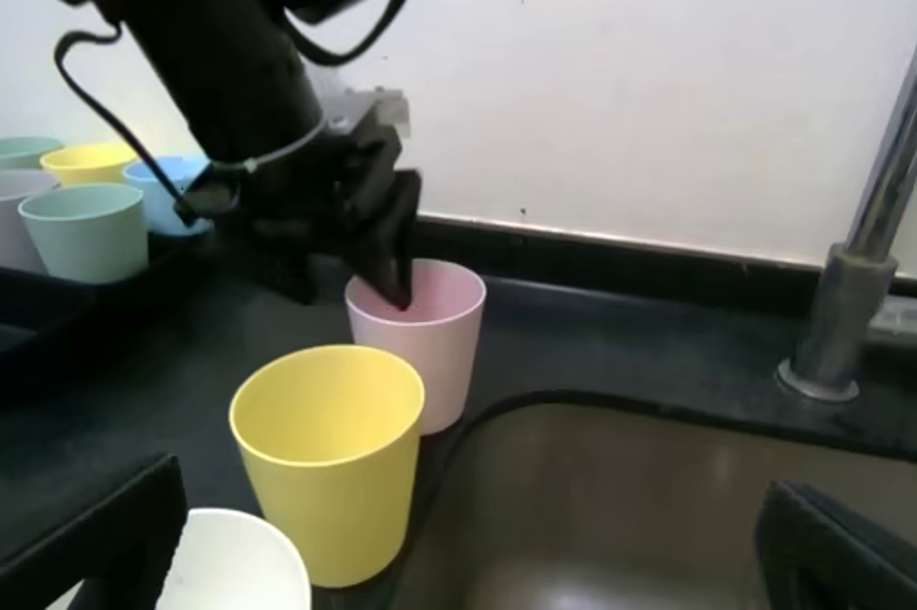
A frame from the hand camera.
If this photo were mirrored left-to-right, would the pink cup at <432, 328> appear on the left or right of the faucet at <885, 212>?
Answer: Right
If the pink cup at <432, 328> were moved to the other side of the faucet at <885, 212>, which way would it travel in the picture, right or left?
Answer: Right
